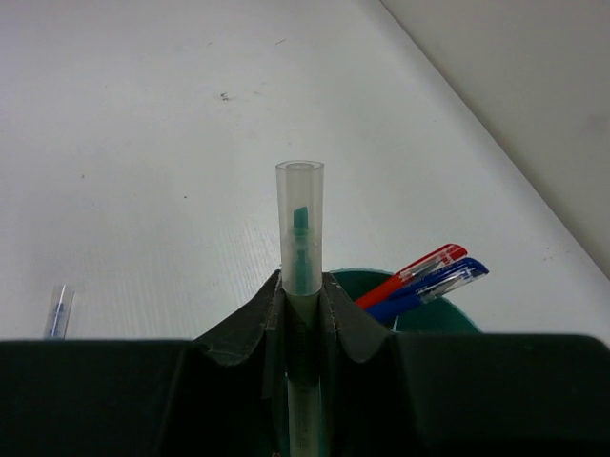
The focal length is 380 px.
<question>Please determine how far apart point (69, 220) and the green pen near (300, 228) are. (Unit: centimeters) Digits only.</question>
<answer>28.4</answer>
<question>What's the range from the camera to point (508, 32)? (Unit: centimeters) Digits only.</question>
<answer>38.8</answer>
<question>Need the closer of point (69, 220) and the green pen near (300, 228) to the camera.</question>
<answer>green pen near (300, 228)</answer>
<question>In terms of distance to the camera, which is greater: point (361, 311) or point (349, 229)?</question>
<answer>point (349, 229)</answer>
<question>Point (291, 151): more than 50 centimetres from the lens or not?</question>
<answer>no</answer>
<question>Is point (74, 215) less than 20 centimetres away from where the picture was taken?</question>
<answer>no</answer>
